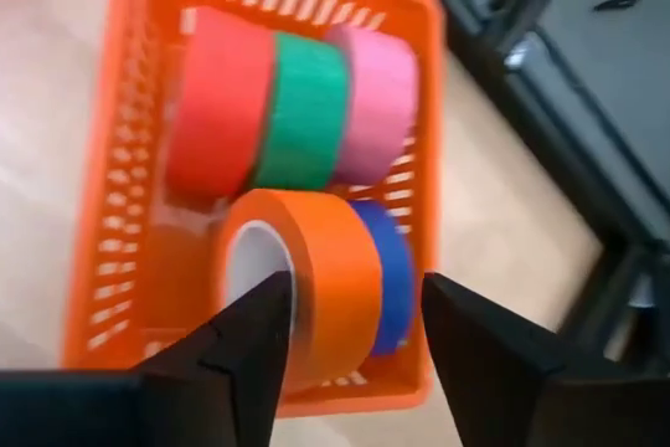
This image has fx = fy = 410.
Q1. To turn away from the basket seen at (114, 236), should the wrist camera pan left or right?
A1. Right.

Q2. If a grasp were aimed at the exact centre of this view, on which side of the gripper would the basket seen at (114, 236) be, left or right?
A2. Left.

